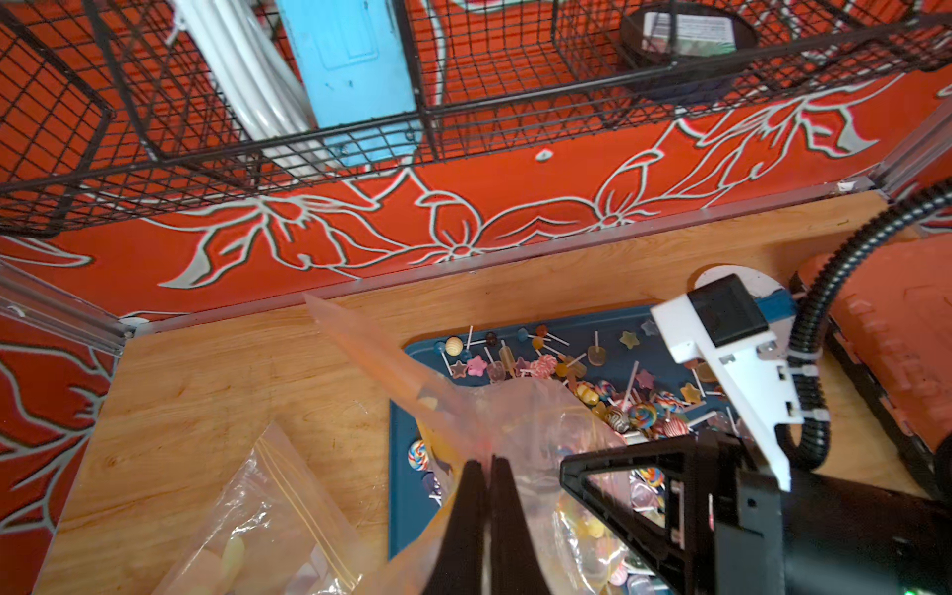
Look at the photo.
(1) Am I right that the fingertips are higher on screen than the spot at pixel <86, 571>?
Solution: yes
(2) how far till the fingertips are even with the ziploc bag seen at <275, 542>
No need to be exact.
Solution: 13 cm
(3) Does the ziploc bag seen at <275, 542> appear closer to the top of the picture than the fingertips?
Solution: no
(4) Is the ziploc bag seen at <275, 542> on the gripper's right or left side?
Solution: left
